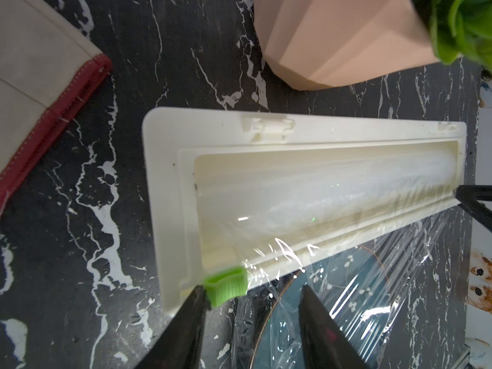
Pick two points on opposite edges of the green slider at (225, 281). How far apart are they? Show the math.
Actual size: about 1.3 cm
Opposite edges: (222, 272), (232, 298)
Size in pixels = sqrt((232 - 222)^2 + (298 - 272)^2) = 28 px
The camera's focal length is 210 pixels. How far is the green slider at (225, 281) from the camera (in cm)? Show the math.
Distance = focal length * actual size / size in pixels = 210 * 1.3 / 28 = 9.8 cm
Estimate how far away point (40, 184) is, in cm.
12.7
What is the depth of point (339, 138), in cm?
14.0
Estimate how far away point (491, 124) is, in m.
0.473
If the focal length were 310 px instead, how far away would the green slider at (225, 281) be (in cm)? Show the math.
Distance = focal length * actual size / size in pixels = 310 * 1.3 / 28 = 14.4 cm
